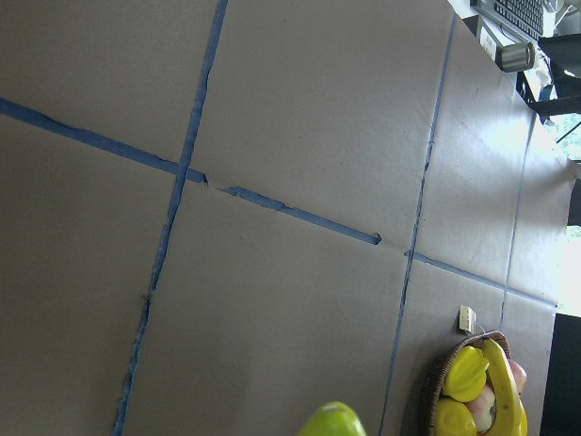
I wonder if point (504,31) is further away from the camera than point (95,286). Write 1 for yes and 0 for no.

1

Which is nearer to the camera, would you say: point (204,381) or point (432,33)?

point (204,381)

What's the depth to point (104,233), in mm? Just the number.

330

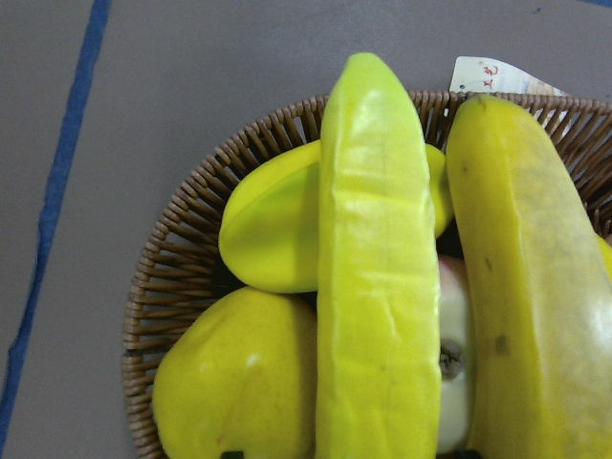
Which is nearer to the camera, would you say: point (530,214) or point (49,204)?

point (530,214)

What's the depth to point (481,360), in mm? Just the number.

148

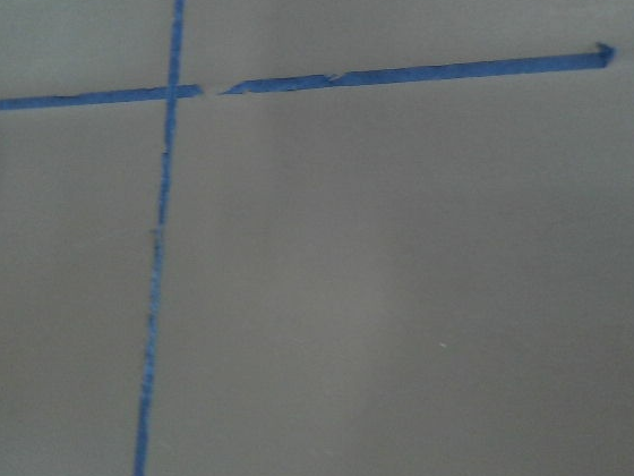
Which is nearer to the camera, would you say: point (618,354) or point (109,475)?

point (618,354)

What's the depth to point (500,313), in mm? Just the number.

324

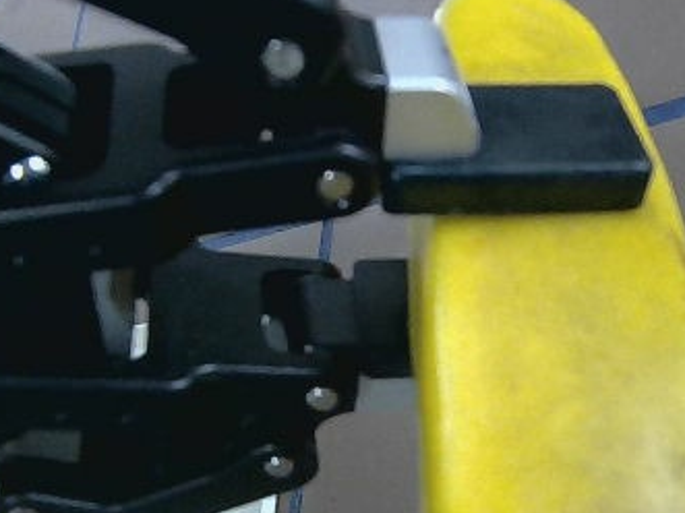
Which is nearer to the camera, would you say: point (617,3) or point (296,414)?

point (296,414)

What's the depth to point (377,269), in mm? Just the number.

176

